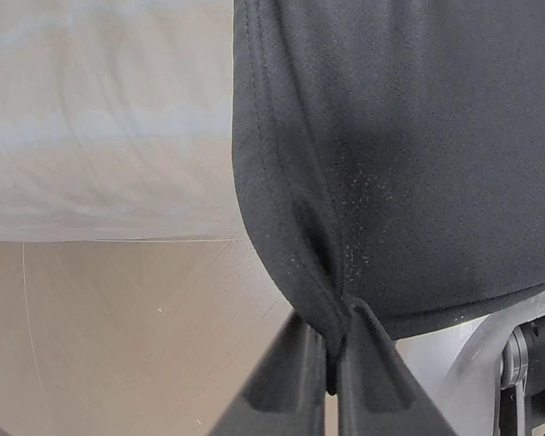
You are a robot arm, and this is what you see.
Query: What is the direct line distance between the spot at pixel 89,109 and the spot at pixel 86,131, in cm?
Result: 1.2 centimetres
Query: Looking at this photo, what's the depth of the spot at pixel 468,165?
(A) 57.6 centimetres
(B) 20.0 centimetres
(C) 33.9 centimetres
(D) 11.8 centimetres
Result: D
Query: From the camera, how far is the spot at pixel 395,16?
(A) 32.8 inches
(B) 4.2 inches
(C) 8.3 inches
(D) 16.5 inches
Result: B
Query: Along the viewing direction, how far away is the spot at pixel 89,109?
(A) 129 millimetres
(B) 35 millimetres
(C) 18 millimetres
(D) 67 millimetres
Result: A
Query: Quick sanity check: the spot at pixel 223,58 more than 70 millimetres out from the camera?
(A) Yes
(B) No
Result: A
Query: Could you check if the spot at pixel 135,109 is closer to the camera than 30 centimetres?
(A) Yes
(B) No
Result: A
